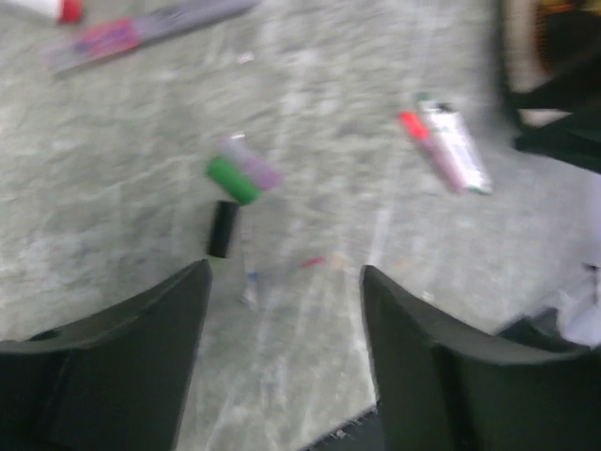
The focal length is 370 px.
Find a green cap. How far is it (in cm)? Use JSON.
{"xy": [230, 178], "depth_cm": 19.7}
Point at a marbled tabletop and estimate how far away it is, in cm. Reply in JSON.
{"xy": [114, 188], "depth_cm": 17.1}
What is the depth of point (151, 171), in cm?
18.1
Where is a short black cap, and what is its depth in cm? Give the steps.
Position in the image: (223, 228)
Opposite edges: (216, 256), (228, 201)
Size in pixels = √((228 − 216)² + (256 − 201)²) = 56 px
True size ≈ 3.0 cm
Distance = focal length × true size / size in pixels = 370 × 3.0 / 56 = 19.8 cm
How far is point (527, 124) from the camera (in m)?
0.388
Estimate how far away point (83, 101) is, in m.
0.162
